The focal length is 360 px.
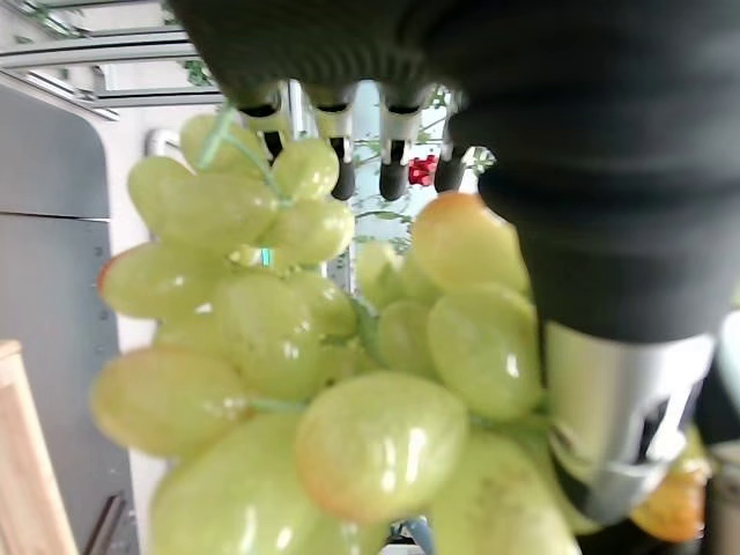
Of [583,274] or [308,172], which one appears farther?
[308,172]

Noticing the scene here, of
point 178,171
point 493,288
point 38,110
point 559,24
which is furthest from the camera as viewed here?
point 38,110

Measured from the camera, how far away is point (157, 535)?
0.074 m

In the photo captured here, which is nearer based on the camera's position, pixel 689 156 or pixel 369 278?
pixel 689 156

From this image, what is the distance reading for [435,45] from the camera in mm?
62

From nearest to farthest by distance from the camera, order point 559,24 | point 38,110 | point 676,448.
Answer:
point 559,24 → point 676,448 → point 38,110

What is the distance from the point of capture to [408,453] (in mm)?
73

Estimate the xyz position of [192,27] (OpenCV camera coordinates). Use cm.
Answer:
(-3.8, -5.5, 7.4)

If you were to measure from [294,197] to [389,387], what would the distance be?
6.8cm

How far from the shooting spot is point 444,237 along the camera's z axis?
99 millimetres

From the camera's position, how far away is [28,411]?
0.252 metres

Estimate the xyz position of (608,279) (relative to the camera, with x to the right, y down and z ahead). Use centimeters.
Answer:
(3.6, -0.3, 5.8)

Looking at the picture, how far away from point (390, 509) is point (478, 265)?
61 mm

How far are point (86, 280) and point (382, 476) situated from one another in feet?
2.013

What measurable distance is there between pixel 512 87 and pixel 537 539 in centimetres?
8.0

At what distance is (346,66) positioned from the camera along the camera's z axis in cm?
7.7

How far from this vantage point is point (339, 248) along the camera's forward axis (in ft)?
0.388

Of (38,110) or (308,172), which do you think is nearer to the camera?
(308,172)

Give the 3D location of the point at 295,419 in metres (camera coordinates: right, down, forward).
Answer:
(-0.020, 0.029, 0.087)

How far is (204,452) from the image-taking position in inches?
3.24

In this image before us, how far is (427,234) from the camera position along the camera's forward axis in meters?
0.102

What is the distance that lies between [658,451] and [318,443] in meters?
0.064

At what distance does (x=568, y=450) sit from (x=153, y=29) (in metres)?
1.119
